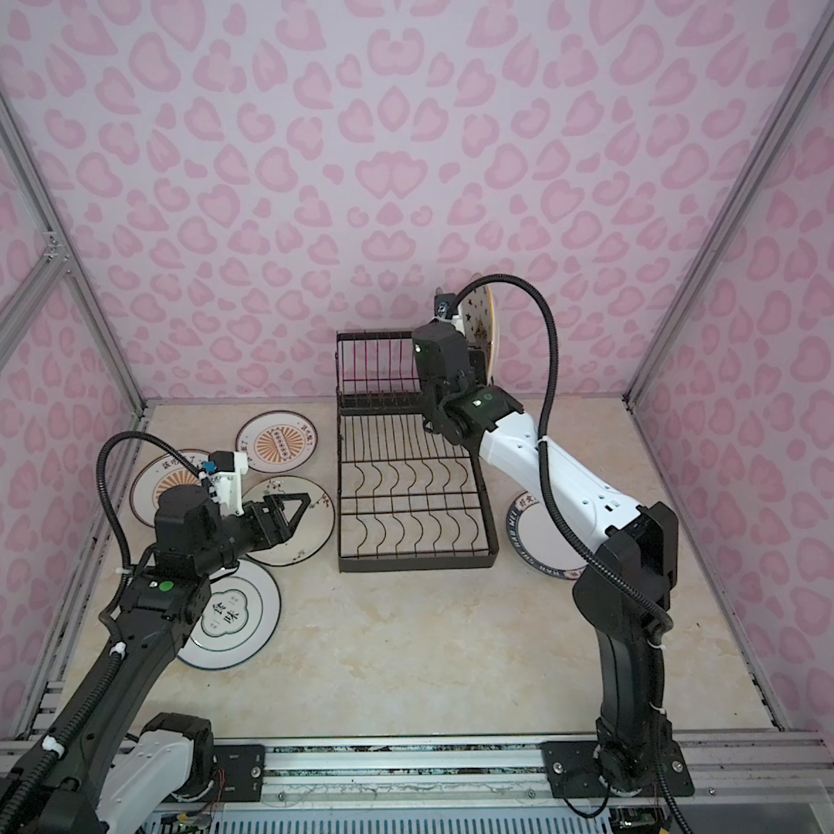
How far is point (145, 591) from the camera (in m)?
0.580
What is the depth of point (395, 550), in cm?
95.7
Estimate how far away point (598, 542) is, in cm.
52.2
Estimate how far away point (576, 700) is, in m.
0.818
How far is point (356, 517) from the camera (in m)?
1.000
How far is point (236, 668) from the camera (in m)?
0.839
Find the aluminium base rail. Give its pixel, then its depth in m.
(496, 785), 0.738 m
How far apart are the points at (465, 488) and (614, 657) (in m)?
0.480
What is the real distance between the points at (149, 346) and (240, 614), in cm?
62.1
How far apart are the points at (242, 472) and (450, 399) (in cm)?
30.1
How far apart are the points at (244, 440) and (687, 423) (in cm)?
94.1
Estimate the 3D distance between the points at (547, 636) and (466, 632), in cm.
13.6
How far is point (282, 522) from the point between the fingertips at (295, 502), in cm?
9.1
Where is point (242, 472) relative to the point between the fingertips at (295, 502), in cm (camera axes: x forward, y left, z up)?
-6.4, 6.6, 4.8
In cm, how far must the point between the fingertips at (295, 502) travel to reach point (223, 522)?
12.9
